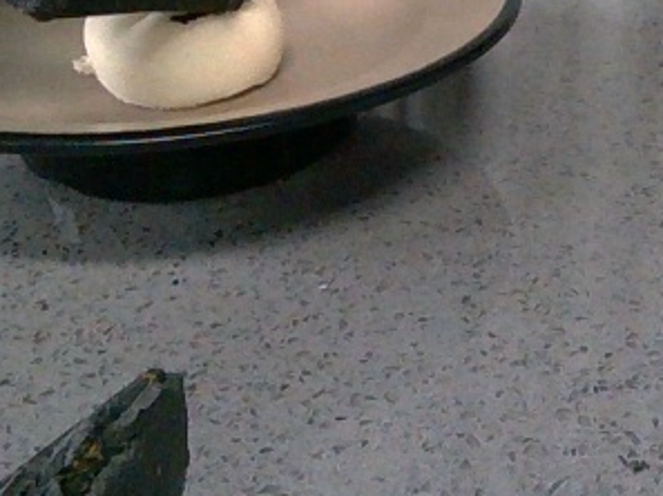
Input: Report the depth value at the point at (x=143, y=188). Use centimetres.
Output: 26.7
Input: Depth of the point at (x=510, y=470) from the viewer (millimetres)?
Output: 168
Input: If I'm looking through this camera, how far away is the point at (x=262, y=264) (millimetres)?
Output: 234
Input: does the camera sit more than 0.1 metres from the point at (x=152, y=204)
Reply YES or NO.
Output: YES
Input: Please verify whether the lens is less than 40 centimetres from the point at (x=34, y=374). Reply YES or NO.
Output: YES
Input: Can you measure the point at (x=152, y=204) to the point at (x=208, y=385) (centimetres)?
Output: 8.2
